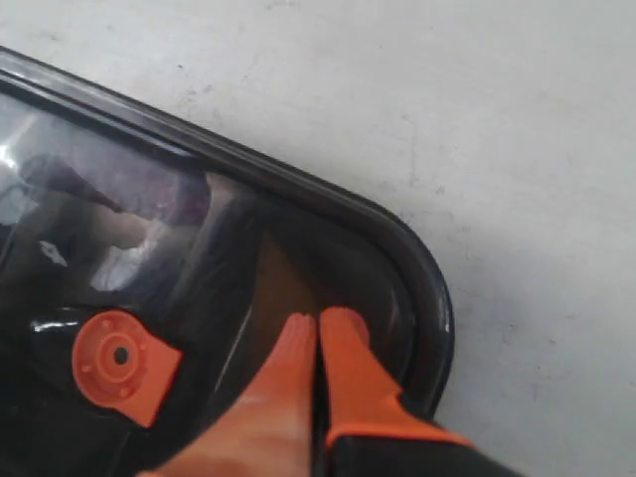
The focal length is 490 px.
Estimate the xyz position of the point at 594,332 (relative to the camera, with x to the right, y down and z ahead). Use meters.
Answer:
(0.109, 0.045, 0.193)

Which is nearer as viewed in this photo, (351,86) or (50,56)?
(351,86)

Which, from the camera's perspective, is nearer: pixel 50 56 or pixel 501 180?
pixel 501 180

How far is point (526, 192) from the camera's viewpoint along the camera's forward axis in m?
0.201

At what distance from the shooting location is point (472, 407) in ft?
0.661

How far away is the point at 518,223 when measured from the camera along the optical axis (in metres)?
0.201

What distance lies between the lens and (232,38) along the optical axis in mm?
233

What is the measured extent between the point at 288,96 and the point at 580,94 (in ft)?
0.400

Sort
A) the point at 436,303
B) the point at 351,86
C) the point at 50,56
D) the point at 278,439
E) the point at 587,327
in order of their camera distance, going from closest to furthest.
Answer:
the point at 278,439, the point at 436,303, the point at 587,327, the point at 351,86, the point at 50,56

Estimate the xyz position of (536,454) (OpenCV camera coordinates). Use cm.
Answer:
(8.7, 9.3, 19.5)

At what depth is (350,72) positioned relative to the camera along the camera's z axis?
0.220 metres

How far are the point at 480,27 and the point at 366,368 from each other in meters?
0.171

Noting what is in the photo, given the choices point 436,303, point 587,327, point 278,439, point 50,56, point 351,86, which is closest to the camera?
point 278,439

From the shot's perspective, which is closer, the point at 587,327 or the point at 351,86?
the point at 587,327

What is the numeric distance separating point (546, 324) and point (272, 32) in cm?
17.3

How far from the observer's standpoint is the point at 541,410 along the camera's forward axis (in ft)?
0.643

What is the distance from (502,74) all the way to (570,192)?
2.20 inches

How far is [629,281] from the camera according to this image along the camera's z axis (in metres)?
0.192

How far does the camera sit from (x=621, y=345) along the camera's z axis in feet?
0.627

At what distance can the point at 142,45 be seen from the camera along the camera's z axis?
9.56 inches

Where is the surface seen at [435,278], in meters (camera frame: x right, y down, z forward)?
(0.036, 0.018, 0.147)

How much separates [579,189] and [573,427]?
94mm

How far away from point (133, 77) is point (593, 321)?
0.233 meters
